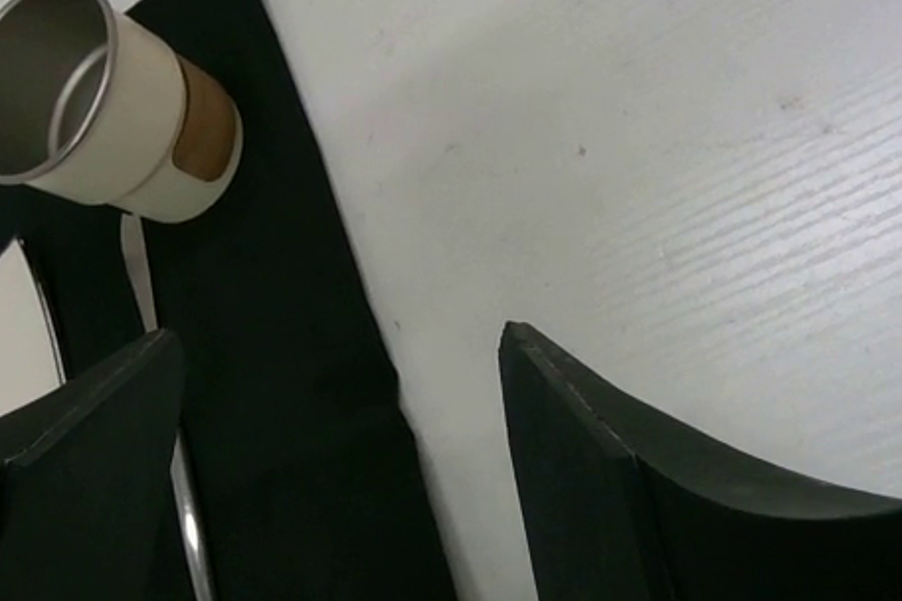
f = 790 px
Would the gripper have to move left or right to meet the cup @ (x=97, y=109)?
To line up with the cup @ (x=97, y=109), the gripper must shift left.
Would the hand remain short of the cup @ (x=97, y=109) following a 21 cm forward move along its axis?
no
